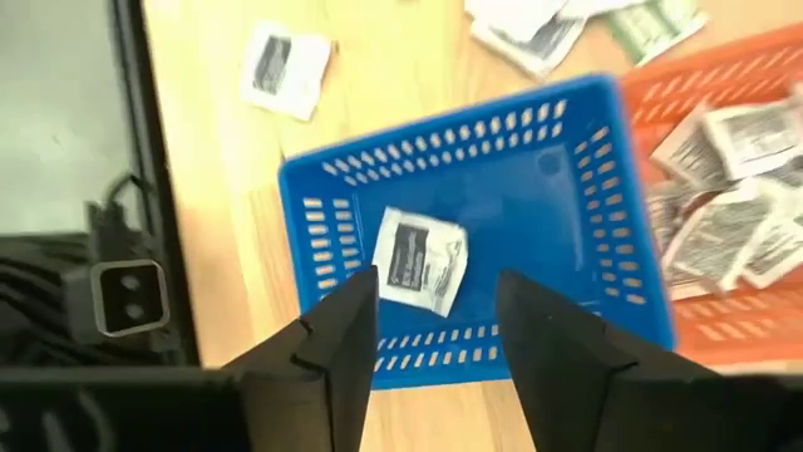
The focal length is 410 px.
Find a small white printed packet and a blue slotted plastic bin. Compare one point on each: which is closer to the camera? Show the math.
Small white printed packet: at (423, 259), depth ≈ 22.6 cm
Blue slotted plastic bin: at (602, 239), depth ≈ 19.0 cm
Depths: 19.0 < 22.6
Closer to the camera: blue slotted plastic bin
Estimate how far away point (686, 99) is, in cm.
18.1
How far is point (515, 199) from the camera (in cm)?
21.8
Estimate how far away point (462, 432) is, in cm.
22.8
